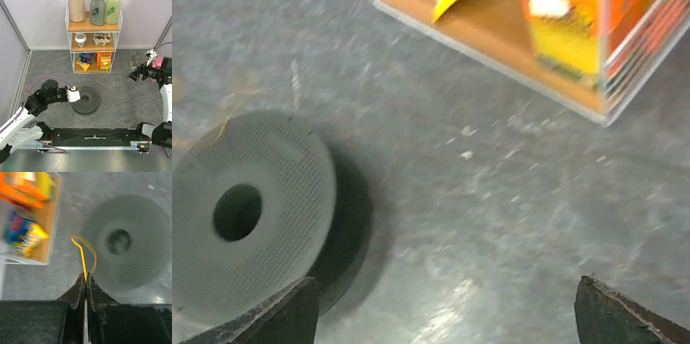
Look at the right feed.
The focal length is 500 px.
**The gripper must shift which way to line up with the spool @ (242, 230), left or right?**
left

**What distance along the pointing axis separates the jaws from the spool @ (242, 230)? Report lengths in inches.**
8.6

